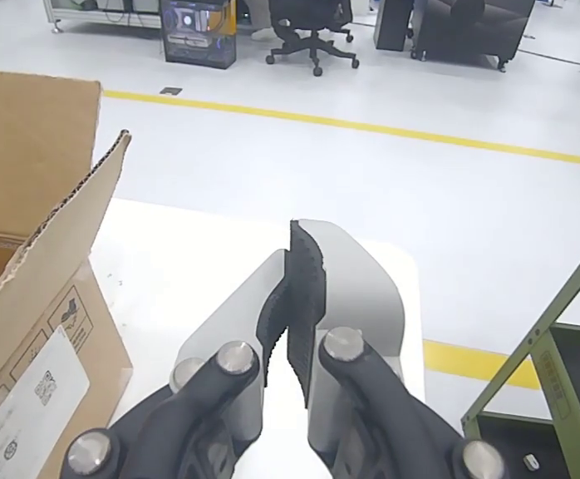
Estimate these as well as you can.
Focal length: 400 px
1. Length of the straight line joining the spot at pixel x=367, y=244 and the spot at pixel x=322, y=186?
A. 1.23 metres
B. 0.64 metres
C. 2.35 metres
A. 1.23 metres
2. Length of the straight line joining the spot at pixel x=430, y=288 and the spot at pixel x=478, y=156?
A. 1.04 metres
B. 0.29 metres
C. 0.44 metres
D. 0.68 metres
A. 1.04 metres
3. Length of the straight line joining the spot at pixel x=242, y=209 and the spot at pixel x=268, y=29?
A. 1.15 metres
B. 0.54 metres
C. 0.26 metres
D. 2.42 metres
D. 2.42 metres
